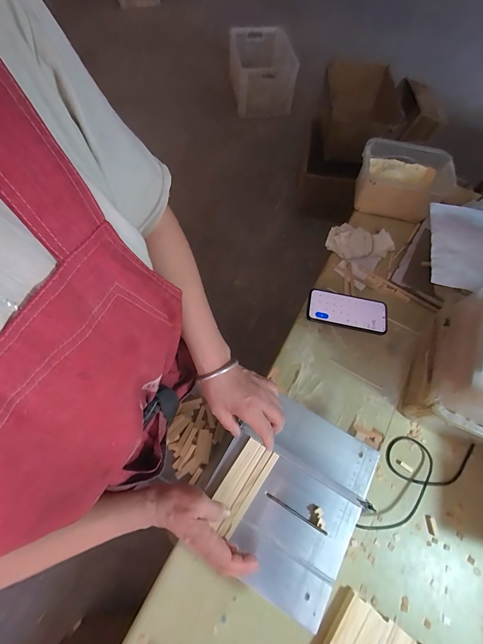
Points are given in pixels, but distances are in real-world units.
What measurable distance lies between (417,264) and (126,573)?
134.8 centimetres

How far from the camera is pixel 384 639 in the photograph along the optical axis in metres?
0.50

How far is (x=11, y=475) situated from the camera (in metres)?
0.20

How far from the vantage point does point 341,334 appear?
2.458 feet

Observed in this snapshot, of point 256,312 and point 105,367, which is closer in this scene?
point 105,367

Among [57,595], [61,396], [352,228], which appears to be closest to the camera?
[61,396]

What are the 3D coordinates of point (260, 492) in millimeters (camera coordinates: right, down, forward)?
(32, 279, 507)

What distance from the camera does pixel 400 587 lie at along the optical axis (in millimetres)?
541

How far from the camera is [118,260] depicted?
224 millimetres

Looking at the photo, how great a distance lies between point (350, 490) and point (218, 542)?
0.744 ft

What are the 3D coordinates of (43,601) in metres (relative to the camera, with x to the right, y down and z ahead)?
(-0.664, 0.936, 1.039)

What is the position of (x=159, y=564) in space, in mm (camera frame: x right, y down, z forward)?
(-276, 808, 1038)

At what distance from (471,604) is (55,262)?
0.81 m

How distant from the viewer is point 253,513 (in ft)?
1.63

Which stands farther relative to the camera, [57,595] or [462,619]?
[57,595]

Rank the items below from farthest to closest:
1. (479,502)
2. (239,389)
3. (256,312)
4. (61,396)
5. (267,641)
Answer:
1. (256,312)
2. (479,502)
3. (267,641)
4. (239,389)
5. (61,396)

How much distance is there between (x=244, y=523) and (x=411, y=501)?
0.34 metres

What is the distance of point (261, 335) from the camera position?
1.72 metres

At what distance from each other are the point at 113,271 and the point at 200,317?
0.707ft

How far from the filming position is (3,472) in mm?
195

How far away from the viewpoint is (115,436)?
0.879ft

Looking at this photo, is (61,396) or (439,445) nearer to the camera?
(61,396)

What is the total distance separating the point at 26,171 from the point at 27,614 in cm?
148.0
